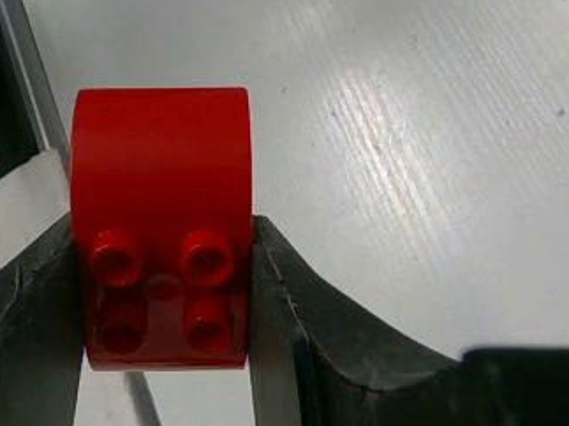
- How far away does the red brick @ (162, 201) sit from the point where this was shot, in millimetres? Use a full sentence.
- From the viewpoint of this photo, the red brick @ (162, 201) is 120 millimeters away.
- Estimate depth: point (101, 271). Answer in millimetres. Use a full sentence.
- As far as I can tell, point (101, 271) is 120 millimeters from the camera.
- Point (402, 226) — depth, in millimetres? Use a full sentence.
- As far as I can tell, point (402, 226) is 360 millimeters from the camera.
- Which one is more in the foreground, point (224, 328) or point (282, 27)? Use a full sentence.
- Between point (224, 328) and point (282, 27), the lens is nearest to point (224, 328).
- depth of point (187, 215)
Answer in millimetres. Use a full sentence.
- Measured from the camera, point (187, 215) is 121 millimeters away.
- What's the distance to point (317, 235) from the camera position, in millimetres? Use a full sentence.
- From the viewpoint of this photo, point (317, 235) is 382 millimeters away.
